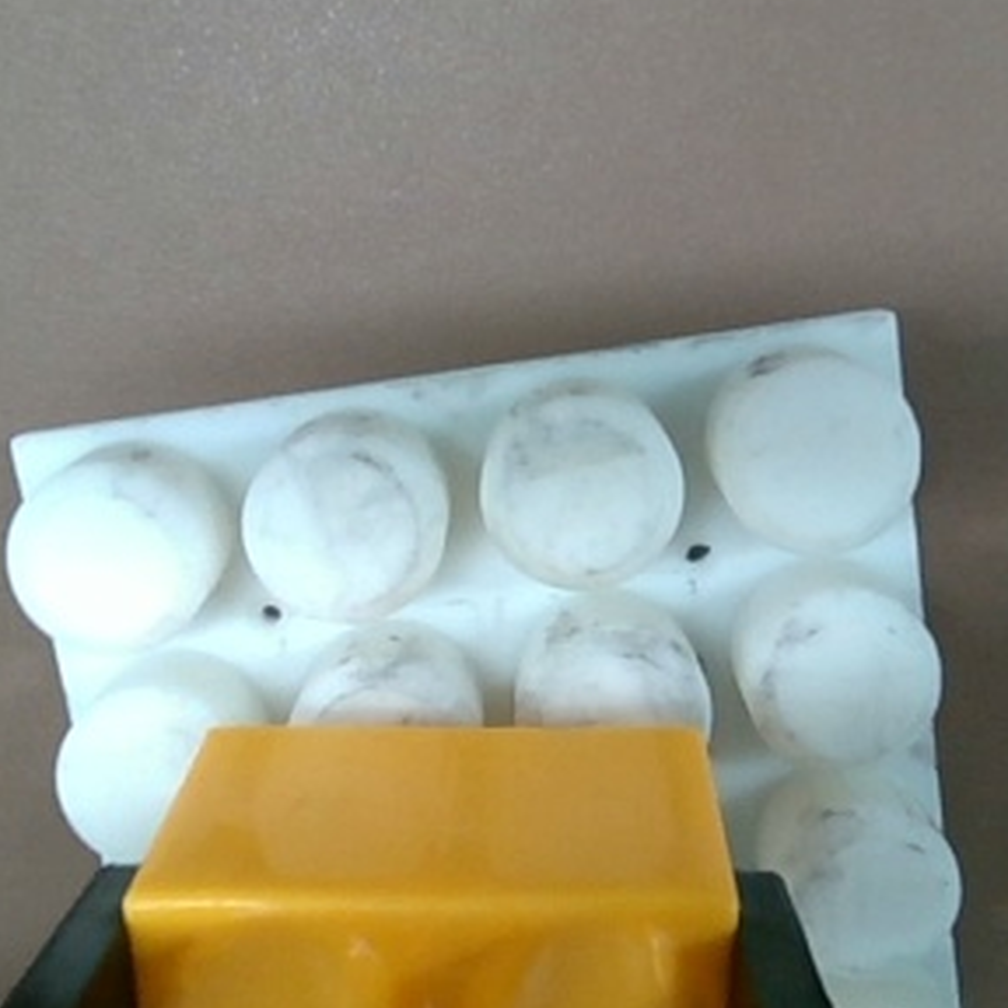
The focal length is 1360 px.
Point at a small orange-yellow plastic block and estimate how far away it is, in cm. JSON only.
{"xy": [449, 939], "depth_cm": 13.4}
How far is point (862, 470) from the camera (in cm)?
18.0
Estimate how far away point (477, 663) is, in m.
0.199
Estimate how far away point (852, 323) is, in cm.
19.6
